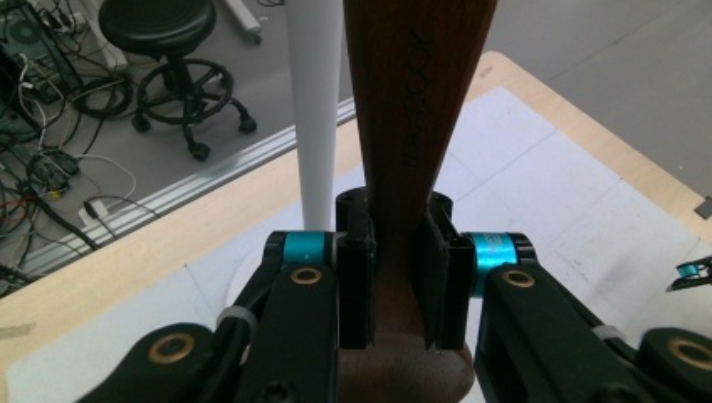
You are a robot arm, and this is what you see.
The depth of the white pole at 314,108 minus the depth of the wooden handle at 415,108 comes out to 9.2 centimetres.
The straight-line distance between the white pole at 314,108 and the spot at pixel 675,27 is 281.0 centimetres.
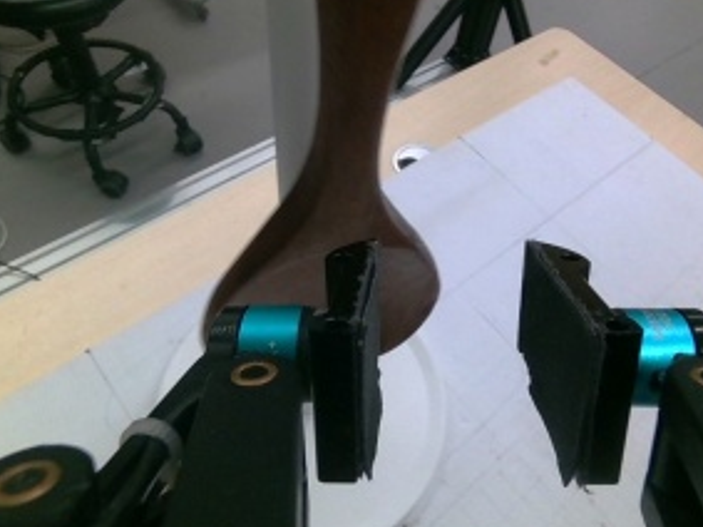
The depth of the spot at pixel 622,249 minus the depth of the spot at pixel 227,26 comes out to -114.7 centimetres.
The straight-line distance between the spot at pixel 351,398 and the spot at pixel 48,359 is 42.2 centimetres.
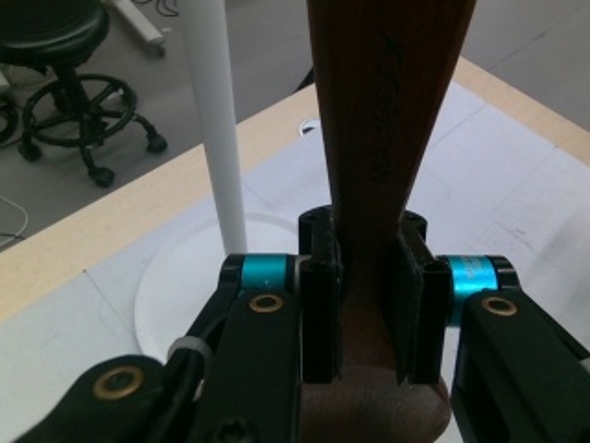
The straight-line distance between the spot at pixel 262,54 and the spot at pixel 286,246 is 153.0 centimetres.
